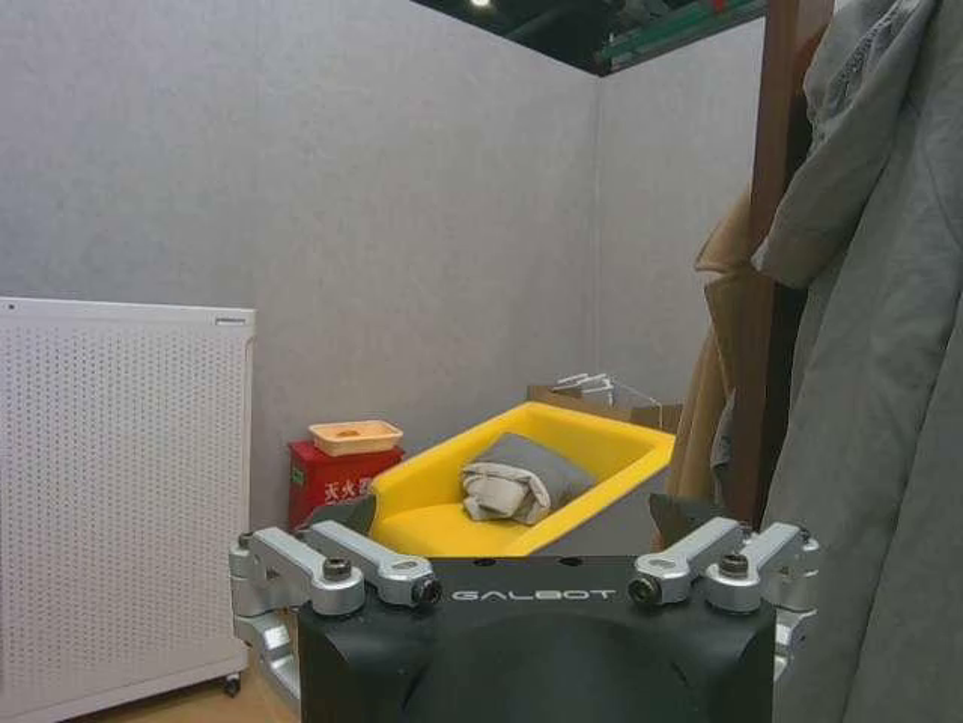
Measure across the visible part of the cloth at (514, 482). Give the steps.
Real size: about 35.1 cm
Opposite edges: (468, 511), (557, 455)
Size in pixels = sqrt((557 - 468)^2 + (511 - 455)^2) = 105 px
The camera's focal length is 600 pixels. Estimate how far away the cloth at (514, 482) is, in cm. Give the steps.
Distance from the camera = focal length * real size / size in pixels = 600 * 35.1 / 105 = 200.6 cm
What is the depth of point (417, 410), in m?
2.373
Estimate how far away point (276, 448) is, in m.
2.048
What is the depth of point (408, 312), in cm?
229.7
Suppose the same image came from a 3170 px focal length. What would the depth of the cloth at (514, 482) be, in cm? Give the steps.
Distance from the camera = focal length * real size / size in pixels = 3170 * 35.1 / 105 = 1059.7 cm
